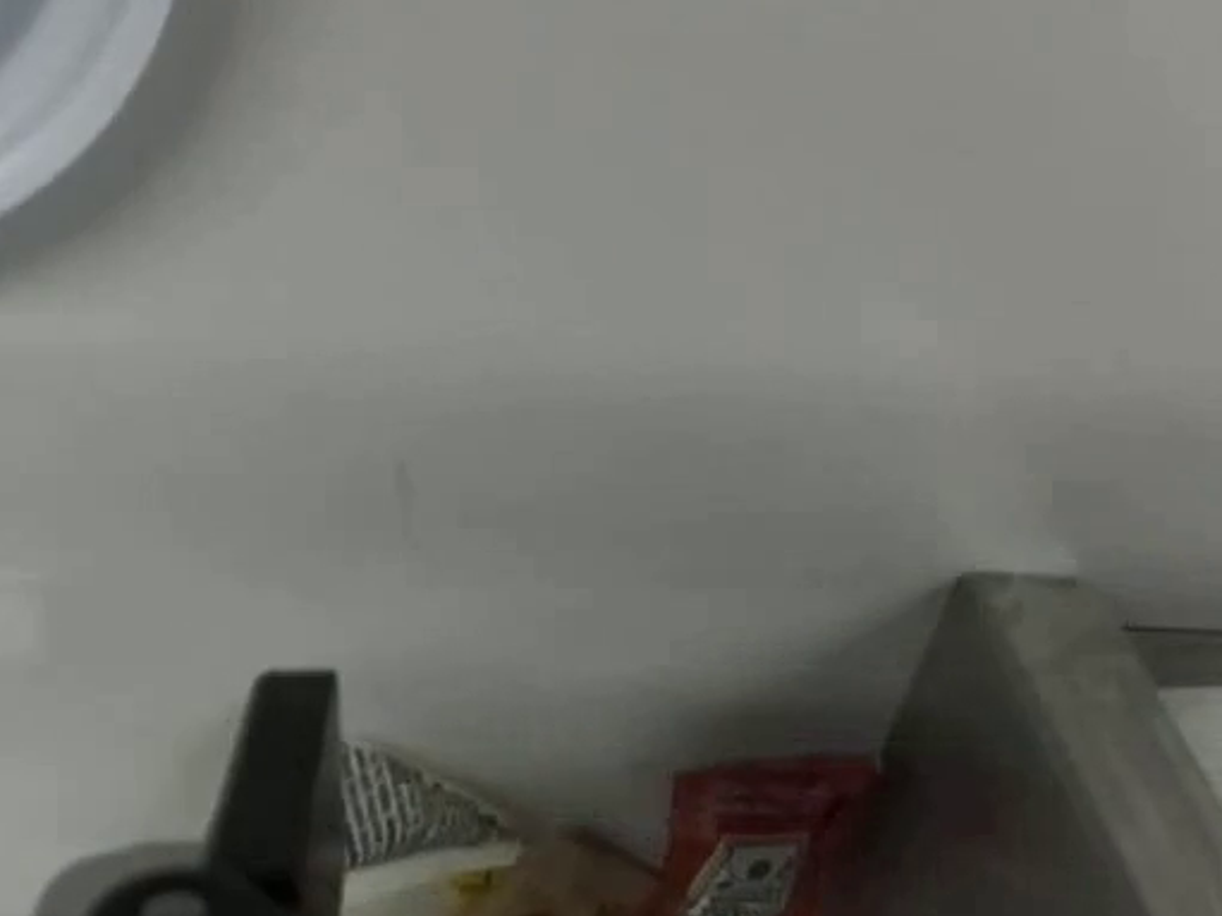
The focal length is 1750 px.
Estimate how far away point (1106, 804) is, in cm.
24.9
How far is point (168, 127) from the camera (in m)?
0.23
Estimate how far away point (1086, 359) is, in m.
0.27
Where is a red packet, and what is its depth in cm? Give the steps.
Position in the image: (759, 811)
Edge pixels: (663, 871), (821, 899)
Apparent size = √((821 - 663)² + (899 - 871)²) = 160 px
Real size ≈ 3.2 cm
Distance from the camera = focal length × real size / apparent size = 1750 × 3.2 / 160 = 35.0 cm
